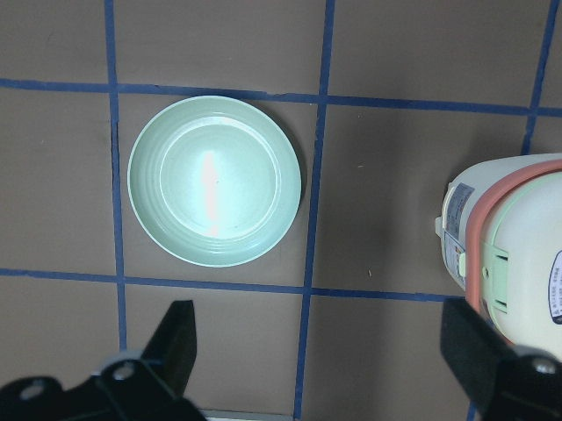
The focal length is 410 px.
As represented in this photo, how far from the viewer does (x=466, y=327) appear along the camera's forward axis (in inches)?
5.02

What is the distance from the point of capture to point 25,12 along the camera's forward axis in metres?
0.46

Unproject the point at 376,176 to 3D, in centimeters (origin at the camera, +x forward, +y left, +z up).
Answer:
(48.6, -10.9, 4.0)

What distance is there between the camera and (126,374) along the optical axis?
101mm

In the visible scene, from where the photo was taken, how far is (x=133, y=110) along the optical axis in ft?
1.57

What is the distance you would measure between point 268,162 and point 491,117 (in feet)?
0.87

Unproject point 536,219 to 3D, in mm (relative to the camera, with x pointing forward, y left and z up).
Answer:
(298, -186, -7)

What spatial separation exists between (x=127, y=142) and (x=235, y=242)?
0.18 metres

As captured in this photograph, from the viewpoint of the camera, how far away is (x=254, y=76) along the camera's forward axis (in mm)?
469

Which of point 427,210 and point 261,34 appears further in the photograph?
point 427,210

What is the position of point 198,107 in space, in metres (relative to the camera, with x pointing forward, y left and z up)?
(0.471, 0.100, 0.119)

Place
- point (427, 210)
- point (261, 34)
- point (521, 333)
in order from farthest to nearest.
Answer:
point (427, 210)
point (261, 34)
point (521, 333)

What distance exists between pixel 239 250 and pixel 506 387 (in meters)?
0.41

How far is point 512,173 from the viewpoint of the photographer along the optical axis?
0.33 m

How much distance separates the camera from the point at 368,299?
513mm

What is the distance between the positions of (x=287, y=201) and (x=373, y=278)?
14.6 cm

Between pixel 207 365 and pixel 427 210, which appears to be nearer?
pixel 427 210

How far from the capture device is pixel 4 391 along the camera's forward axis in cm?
9.6

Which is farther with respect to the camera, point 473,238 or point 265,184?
point 265,184

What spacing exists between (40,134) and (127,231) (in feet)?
0.51

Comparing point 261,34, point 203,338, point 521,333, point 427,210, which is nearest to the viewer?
point 521,333

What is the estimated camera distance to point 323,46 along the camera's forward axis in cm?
46.2
